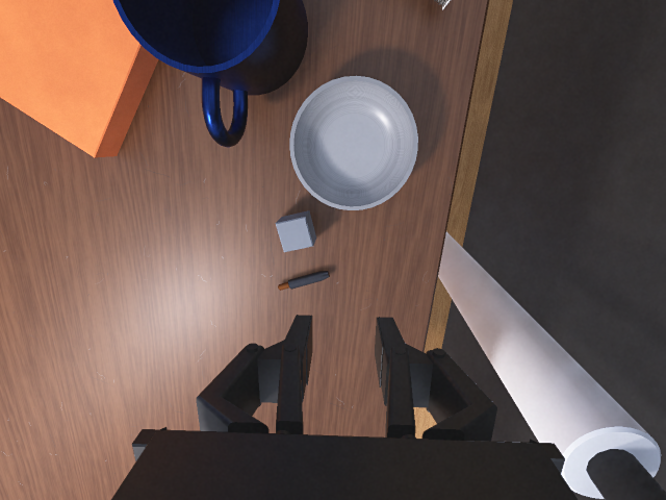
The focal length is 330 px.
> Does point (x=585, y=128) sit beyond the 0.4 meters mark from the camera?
yes
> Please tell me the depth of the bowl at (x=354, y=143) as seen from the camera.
25.4 centimeters
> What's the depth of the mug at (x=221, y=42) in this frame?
23.8 centimeters
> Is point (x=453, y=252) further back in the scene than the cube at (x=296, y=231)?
yes
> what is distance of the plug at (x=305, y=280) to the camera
28.7 centimeters
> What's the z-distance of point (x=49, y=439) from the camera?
37.8 centimeters
